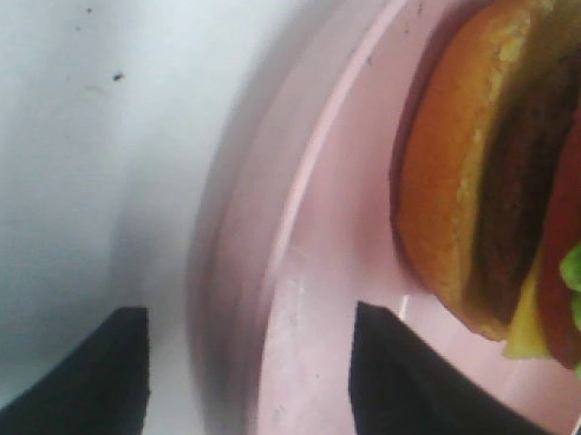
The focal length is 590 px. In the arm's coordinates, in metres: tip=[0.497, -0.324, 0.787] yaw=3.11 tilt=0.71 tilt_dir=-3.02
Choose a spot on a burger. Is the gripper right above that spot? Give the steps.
Burger: at (509, 163)
Where the gripper would land: (199, 321)
Gap right in the picture ≈ 0.069 m
Gap up in the picture ≈ 0.032 m
Picture right, in the arm's axes = (cos(yaw), sin(yaw)) = (cos(3.11), sin(3.11)) = (-1.000, 0.032)
Picture up, in the arm's axes = (-sin(yaw), cos(yaw)) = (-0.032, -1.000)
Move = gap right × picture right + gap up × picture up = 0.069 × (-1.000, 0.032) + 0.032 × (-0.032, -1.000) = (-0.070, -0.030) m
Goal = tip + move = (0.497, -0.324) + (-0.070, -0.030) = (0.427, -0.354) m
Distance to move = √((-0.070)² + (-0.030)²) = 0.076 m
Lined up (within 0.02 m)? 0.076 ≥ 0.02, so no
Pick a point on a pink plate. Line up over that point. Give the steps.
Pink plate: at (320, 327)
Where the gripper would land: (199, 321)
Gap right in the picture ≈ 0.044 m
Gap up in the picture ≈ -0.017 m
Picture right, in the arm's axes = (cos(yaw), sin(yaw)) = (cos(3.11), sin(3.11)) = (-1.000, 0.032)
Picture up, in the arm's axes = (-sin(yaw), cos(yaw)) = (-0.032, -1.000)
Move = gap right × picture right + gap up × picture up = 0.044 × (-1.000, 0.032) + (-0.017) × (-0.032, -1.000) = (-0.043, 0.018) m
Goal = tip + move = (0.497, -0.324) + (-0.043, 0.018) = (0.454, -0.306) m
Distance to move = √((-0.043)² + 0.018²) = 0.047 m
Lined up already (within 0.02 m)? 0.047 ≥ 0.02, so no
